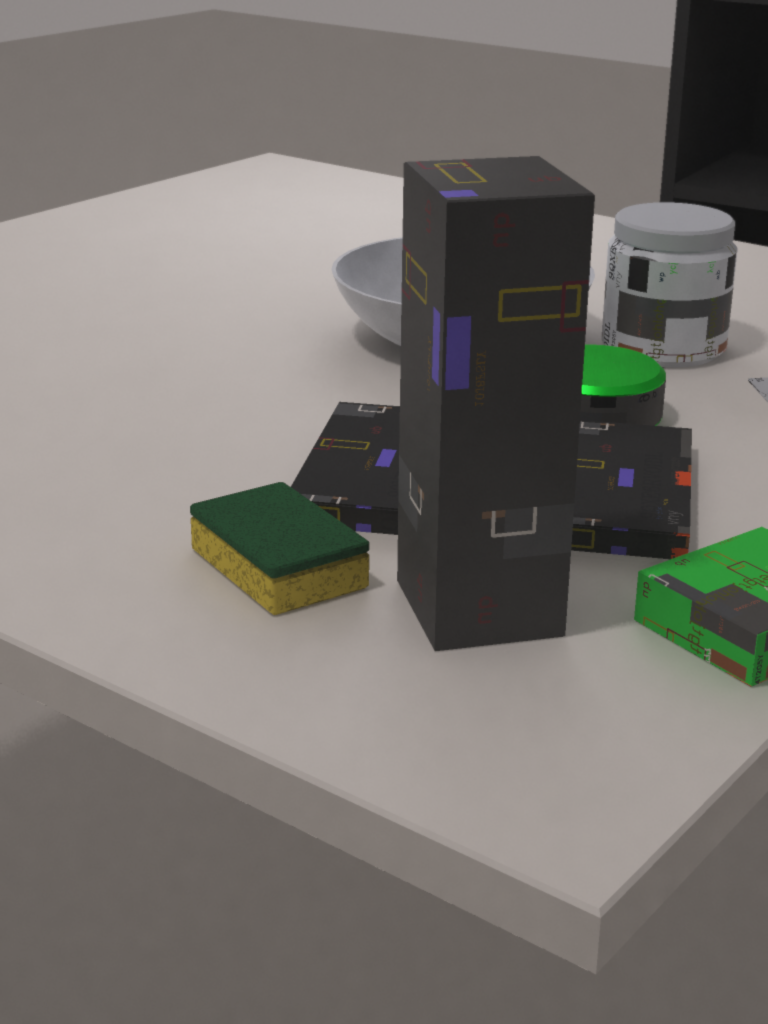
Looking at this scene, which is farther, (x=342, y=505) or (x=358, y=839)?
(x=342, y=505)

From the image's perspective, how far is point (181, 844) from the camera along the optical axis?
5.222 ft

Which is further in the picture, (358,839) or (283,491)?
(283,491)

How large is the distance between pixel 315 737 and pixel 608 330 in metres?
0.52

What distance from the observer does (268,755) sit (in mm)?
664

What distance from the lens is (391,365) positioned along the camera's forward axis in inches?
43.05

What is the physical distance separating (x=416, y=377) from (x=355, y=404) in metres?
0.26

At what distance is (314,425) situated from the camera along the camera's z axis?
993 mm

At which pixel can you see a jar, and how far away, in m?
(670,282), 1.064 m

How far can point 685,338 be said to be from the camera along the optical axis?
42.55 inches

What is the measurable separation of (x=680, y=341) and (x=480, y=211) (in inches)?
17.89

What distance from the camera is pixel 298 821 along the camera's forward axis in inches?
26.09

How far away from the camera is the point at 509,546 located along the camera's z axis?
28.64 inches

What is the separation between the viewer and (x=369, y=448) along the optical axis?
3.025 ft

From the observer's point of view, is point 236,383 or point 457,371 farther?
point 236,383

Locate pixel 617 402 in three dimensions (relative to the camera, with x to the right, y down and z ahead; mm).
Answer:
(141, -66, 962)

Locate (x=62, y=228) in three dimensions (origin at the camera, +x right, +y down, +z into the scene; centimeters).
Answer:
(-28.3, -25.0, 140.3)

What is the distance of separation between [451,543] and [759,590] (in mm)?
148
